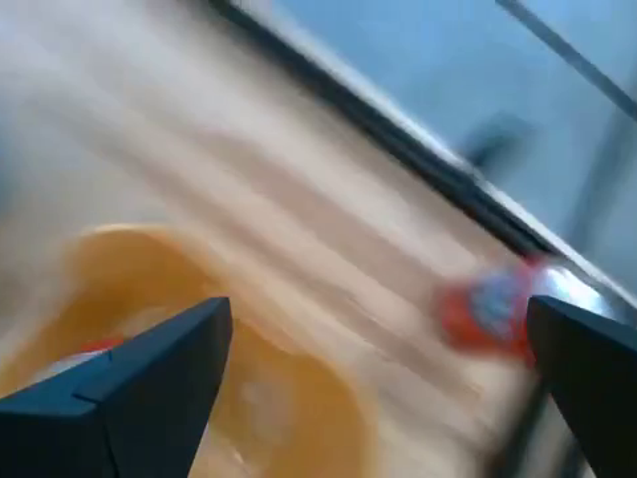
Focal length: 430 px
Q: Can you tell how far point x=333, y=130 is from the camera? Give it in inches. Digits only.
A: 14.5
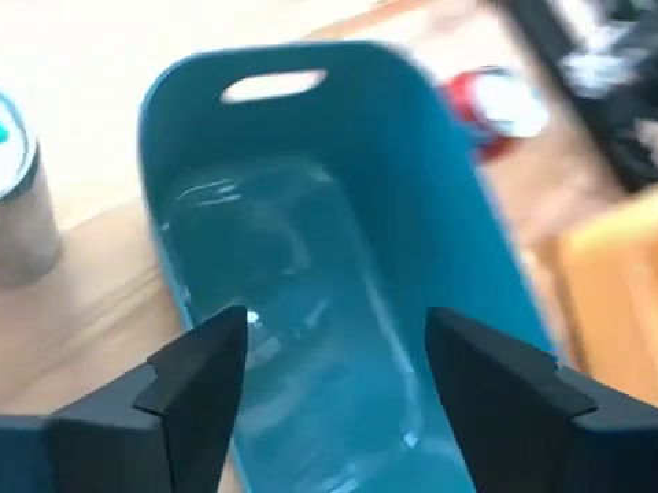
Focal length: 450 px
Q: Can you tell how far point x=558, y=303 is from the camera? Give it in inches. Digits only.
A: 18.3
